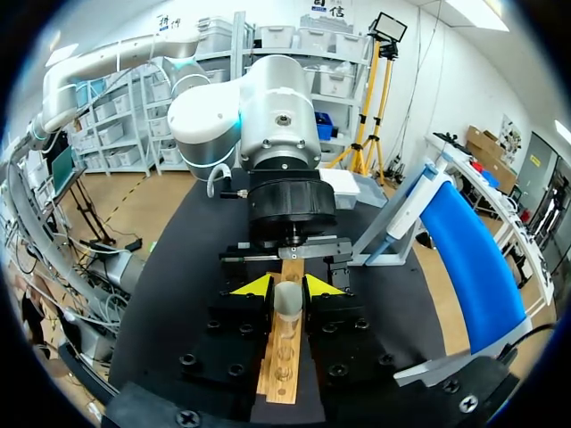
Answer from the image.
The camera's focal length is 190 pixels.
camera to the surface at (244, 52) longer than camera to the surface at (416, 322)?
Answer:
Yes.
Compute the depth of the surface at (259, 217) in camera coordinates. Reply in plain English.
Answer:
The camera is 120 mm from the surface at (259, 217).
If you stretched a string from the surface at (243, 137) straight to the surface at (293, 94), how long would it be? Reply in plain English.
Answer:
I'd say 77 mm.
Camera distance of the surface at (243, 137)? Reply in plain English.
Answer:
Looks like 194 mm.
Please tell me the depth of the surface at (446, 181) as seen from the camera. Reply in plain English.
Answer:
187 mm from the camera.
